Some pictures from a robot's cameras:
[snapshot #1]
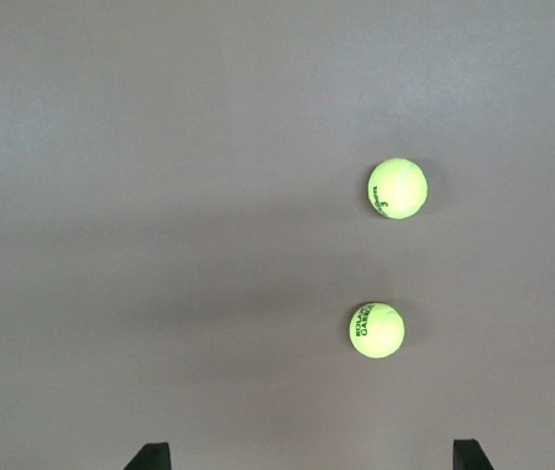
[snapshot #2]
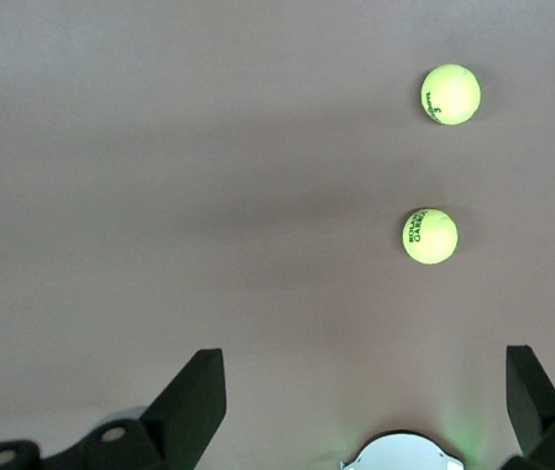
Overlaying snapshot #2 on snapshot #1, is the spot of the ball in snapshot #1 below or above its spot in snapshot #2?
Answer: Below.
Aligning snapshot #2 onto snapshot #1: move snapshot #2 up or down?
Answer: Down.
